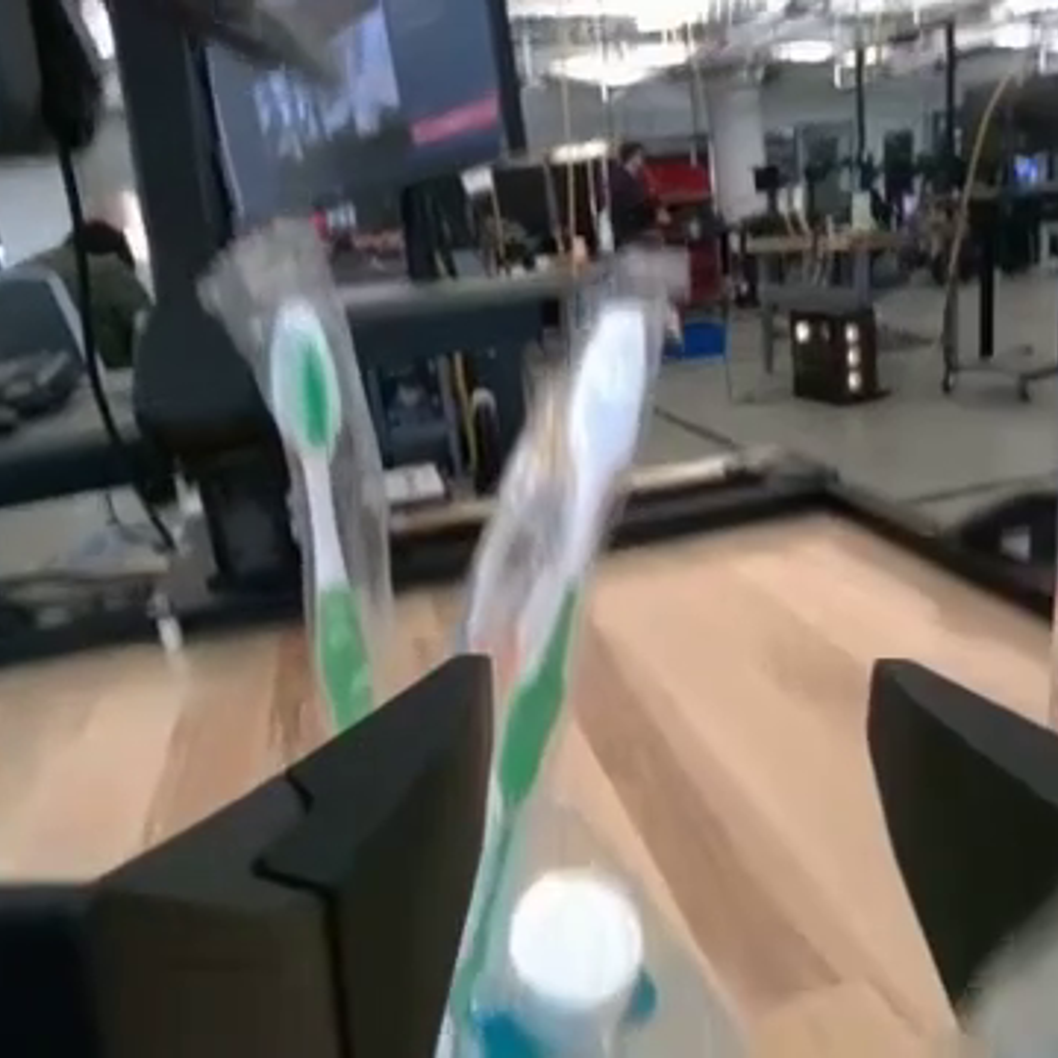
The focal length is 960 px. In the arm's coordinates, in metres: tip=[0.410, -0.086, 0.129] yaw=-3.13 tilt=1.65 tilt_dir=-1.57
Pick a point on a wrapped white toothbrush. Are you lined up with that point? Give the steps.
Wrapped white toothbrush: at (551, 589)
Where the gripper would land if lowered straight down: below the picture
Gap right in the picture: about -0.020 m
Gap up in the picture: about 0.082 m
Picture right, in the arm's axes = (cos(yaw), sin(yaw)) = (cos(-3.13), sin(-3.13)) = (-1.000, -0.012)
Picture up, in the arm's axes = (-sin(yaw), cos(yaw)) = (0.012, -1.000)
Move = gap right * picture right + gap up * picture up = -0.020 * (-1.000, -0.012) + 0.082 * (0.012, -1.000) = (0.021, -0.082) m
New position = tip + move = (0.410, -0.086) + (0.021, -0.082) = (0.431, -0.168) m
Distance to move = sqrt(0.021^2 + (-0.082)^2) = 0.085 m
Lined up (within 0.02 m)? 0.085 >= 0.02, so no
